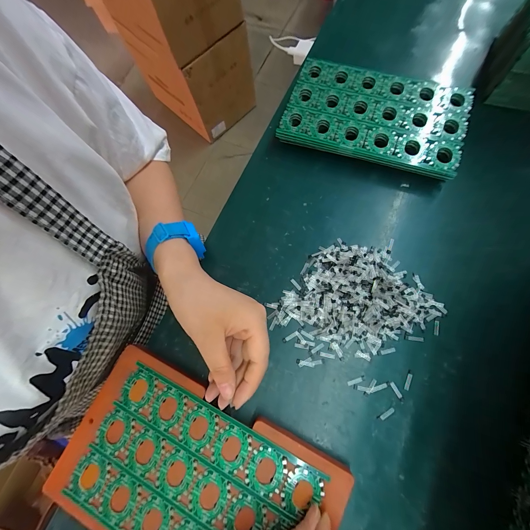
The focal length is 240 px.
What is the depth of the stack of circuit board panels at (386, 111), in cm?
29.8
